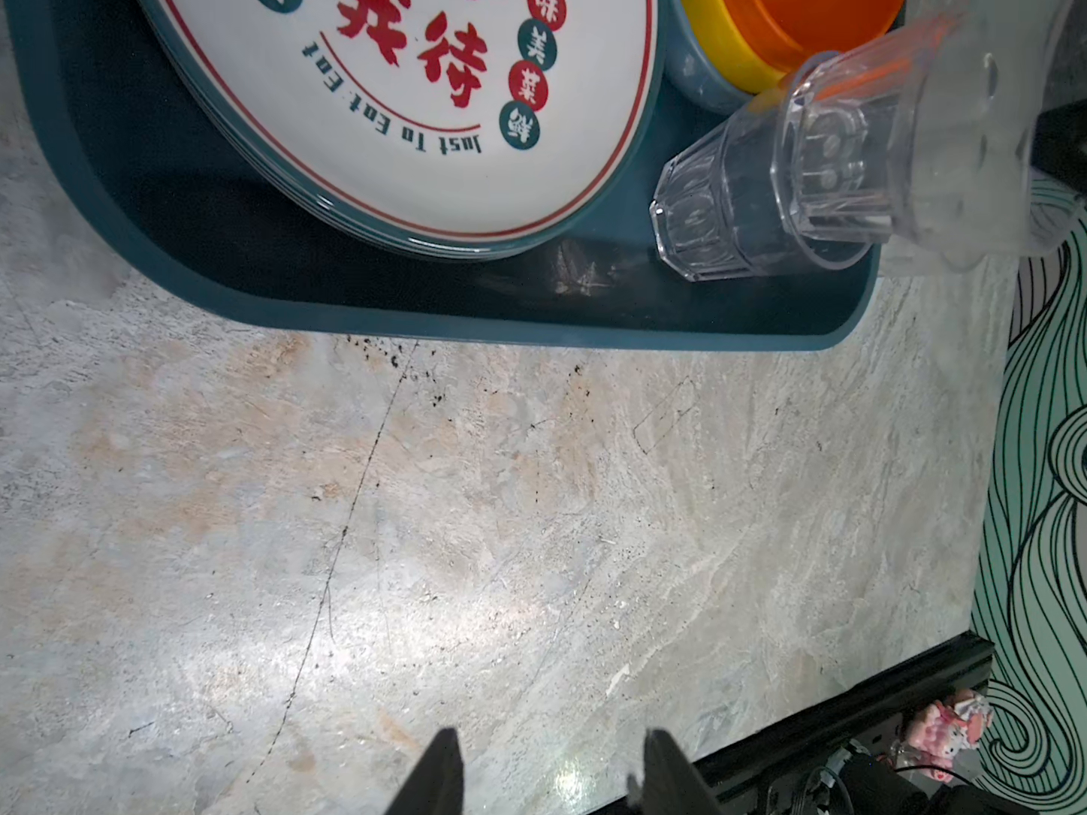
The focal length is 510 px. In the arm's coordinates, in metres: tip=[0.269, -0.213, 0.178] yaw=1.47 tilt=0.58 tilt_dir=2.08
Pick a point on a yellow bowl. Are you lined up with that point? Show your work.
Yellow bowl: at (739, 63)
Spot straight below the gripper: (375, 529)
Offset right in the picture: about 0.160 m
Offset up in the picture: about 0.202 m
Picture right, in the arm's axes = (cos(yaw), sin(yaw)) = (cos(1.47), sin(1.47)) = (0.101, 0.995)
Picture up, in the arm's axes = (-sin(yaw), cos(yaw)) = (-0.995, 0.101)
Move = offset right * picture right + offset up * picture up = 0.160 * (0.101, 0.995) + 0.202 * (-0.995, 0.101) = (-0.185, 0.180) m
Target = tip + move = (0.269, -0.213) + (-0.185, 0.180) = (0.084, -0.033) m
Distance to move = sqrt((-0.185)^2 + 0.180^2) = 0.258 m
Lined up (within 0.02 m)? 0.258 >= 0.02, so no
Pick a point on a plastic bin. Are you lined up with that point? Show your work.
Plastic bin: at (599, 285)
Spot straight below the gripper: (375, 529)
Offset right in the picture: about 0.122 m
Offset up in the picture: about 0.115 m
Picture right, in the arm's axes = (cos(yaw), sin(yaw)) = (cos(1.47), sin(1.47)) = (0.101, 0.995)
Picture up, in the arm's axes = (-sin(yaw), cos(yaw)) = (-0.995, 0.101)
Move = offset right * picture right + offset up * picture up = 0.122 * (0.101, 0.995) + 0.115 * (-0.995, 0.101) = (-0.102, 0.133) m
Target = tip + move = (0.269, -0.213) + (-0.102, 0.133) = (0.167, -0.080) m
Distance to move = sqrt((-0.102)^2 + 0.133^2) = 0.168 m
Lined up (within 0.02 m)? 0.168 >= 0.02, so no
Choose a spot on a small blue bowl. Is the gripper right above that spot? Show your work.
Small blue bowl: at (689, 69)
Spot straight below the gripper: (375, 529)
Offset right in the picture: about 0.148 m
Offset up in the picture: about 0.206 m
Picture right, in the arm's axes = (cos(yaw), sin(yaw)) = (cos(1.47), sin(1.47)) = (0.101, 0.995)
Picture up, in the arm's axes = (-sin(yaw), cos(yaw)) = (-0.995, 0.101)
Move = offset right * picture right + offset up * picture up = 0.148 * (0.101, 0.995) + 0.206 * (-0.995, 0.101) = (-0.190, 0.168) m
Target = tip + move = (0.269, -0.213) + (-0.190, 0.168) = (0.079, -0.045) m
Distance to move = sqrt((-0.190)^2 + 0.168^2) = 0.254 m
Lined up (within 0.02 m)? 0.254 >= 0.02, so no
